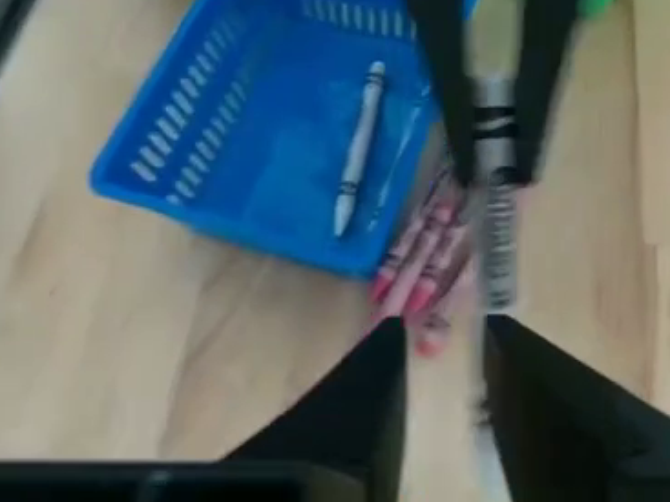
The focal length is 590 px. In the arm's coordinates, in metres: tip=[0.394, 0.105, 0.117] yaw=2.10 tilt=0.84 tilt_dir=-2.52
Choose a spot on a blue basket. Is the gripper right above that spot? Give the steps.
Blue basket: at (223, 156)
Spot straight below the gripper: (458, 438)
Gap right in the picture ≈ -0.105 m
Gap up in the picture ≈ 0.126 m
Picture right, in the arm's axes = (cos(yaw), sin(yaw)) = (cos(2.10), sin(2.10)) = (-0.505, 0.863)
Picture up, in the arm's axes = (-sin(yaw), cos(yaw)) = (-0.863, -0.505)
Move = gap right * picture right + gap up * picture up = -0.105 * (-0.505, 0.863) + 0.126 * (-0.863, -0.505) = (-0.056, -0.154) m
Goal = tip + move = (0.394, 0.105) + (-0.056, -0.154) = (0.338, -0.049) m
Length of the move = sqrt((-0.056)^2 + (-0.154)^2) = 0.164 m
Lined up (within 0.02 m)? 0.164 >= 0.02, so no
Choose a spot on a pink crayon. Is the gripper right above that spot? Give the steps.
Pink crayon: at (442, 258)
Spot straight below the gripper: (458, 438)
Gap right in the picture ≈ -0.003 m
Gap up in the picture ≈ 0.070 m
Picture right, in the arm's axes = (cos(yaw), sin(yaw)) = (cos(2.10), sin(2.10)) = (-0.505, 0.863)
Picture up, in the arm's axes = (-sin(yaw), cos(yaw)) = (-0.863, -0.505)
Move = gap right * picture right + gap up * picture up = -0.003 * (-0.505, 0.863) + 0.070 * (-0.863, -0.505) = (-0.059, -0.038) m
Goal = tip + move = (0.394, 0.105) + (-0.059, -0.038) = (0.335, 0.067) m
Length of the move = sqrt((-0.059)^2 + (-0.038)^2) = 0.070 m
Lined up (within 0.02 m)? 0.070 >= 0.02, so no
